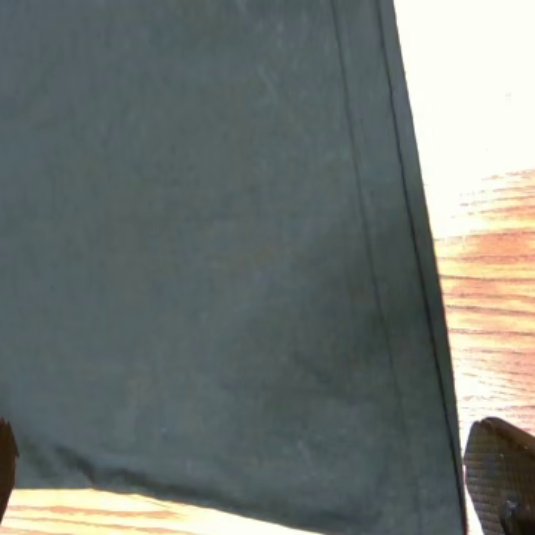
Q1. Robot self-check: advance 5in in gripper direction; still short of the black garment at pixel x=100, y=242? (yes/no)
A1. Yes.

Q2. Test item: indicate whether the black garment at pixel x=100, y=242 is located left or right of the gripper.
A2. The answer is left.

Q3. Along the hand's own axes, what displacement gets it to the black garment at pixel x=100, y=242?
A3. Shift 3.0in left, 1.1in down and 6.8in forward.

